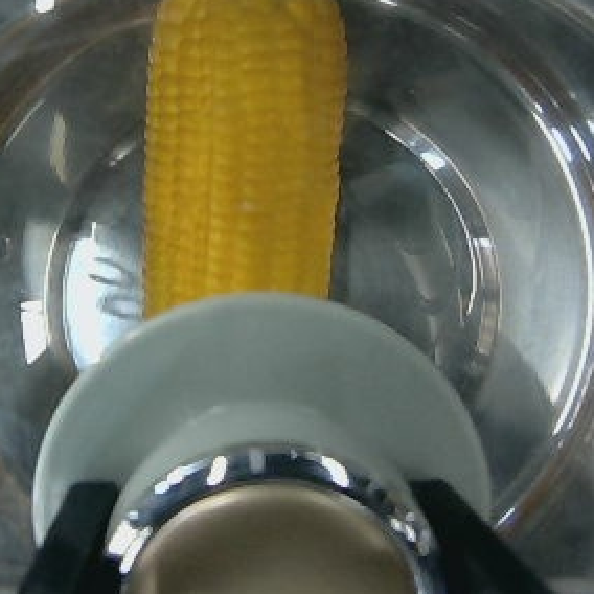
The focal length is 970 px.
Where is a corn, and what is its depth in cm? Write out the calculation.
Pixel: (247, 76)
Opposite edges: (148, 140), (338, 147)
Apparent size = √((338 - 148)² + (147 - 140)²) = 190 px
Real size ≈ 4.8 cm
Depth = focal length · real size / apparent size = 970 · 4.8 / 190 = 24.5 cm
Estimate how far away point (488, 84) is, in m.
0.258
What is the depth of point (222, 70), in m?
0.229
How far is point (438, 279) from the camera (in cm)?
29.5
